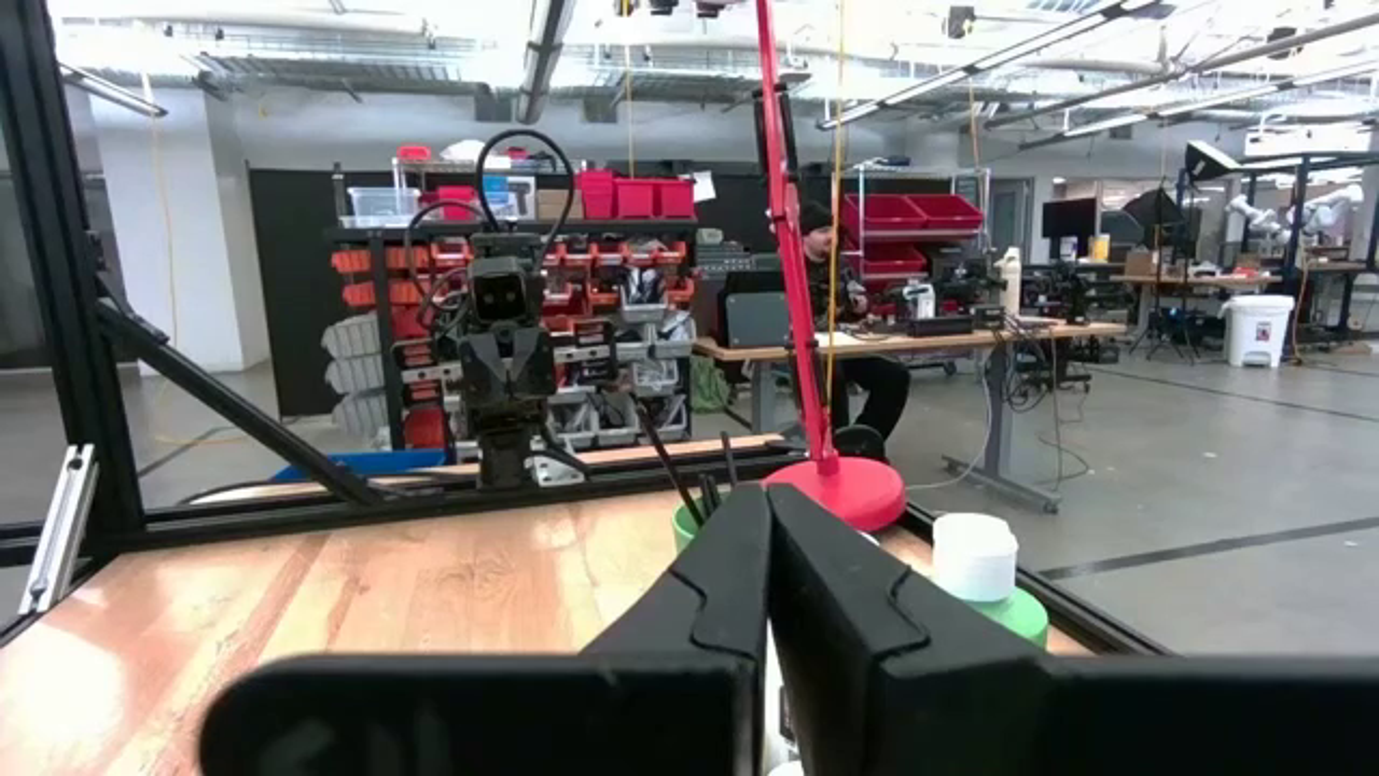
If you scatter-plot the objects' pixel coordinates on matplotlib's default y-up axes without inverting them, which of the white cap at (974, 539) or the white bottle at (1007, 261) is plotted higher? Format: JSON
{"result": "the white cap"}
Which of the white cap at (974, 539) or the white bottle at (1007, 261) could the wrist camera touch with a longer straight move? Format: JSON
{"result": "the white bottle"}
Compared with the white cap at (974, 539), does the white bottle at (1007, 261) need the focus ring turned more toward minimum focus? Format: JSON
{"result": "no"}
